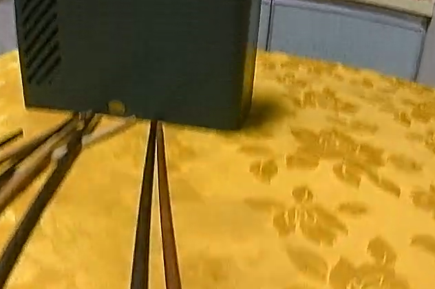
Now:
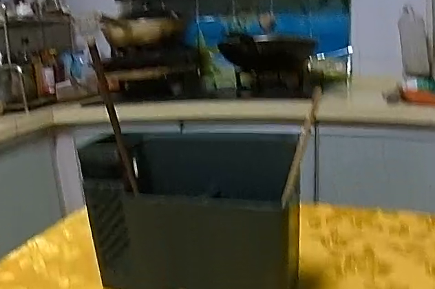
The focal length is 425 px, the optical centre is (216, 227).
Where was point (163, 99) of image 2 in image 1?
out of view
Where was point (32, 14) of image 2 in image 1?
out of view
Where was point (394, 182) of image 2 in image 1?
[350, 62]
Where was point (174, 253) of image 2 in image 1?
[110, 53]
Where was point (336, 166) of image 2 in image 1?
[289, 39]
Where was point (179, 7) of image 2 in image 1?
out of view
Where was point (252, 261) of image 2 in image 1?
[201, 59]
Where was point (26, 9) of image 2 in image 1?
out of view
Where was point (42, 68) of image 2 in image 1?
out of view
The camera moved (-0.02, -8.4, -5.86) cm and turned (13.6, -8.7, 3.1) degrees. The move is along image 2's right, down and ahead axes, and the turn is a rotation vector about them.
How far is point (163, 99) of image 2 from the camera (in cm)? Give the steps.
In image 1: out of view, so can't triangulate
Depth ≈ 122.0 cm
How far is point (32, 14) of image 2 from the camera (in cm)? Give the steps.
In image 1: out of view, so can't triangulate
Depth ≈ 137.5 cm
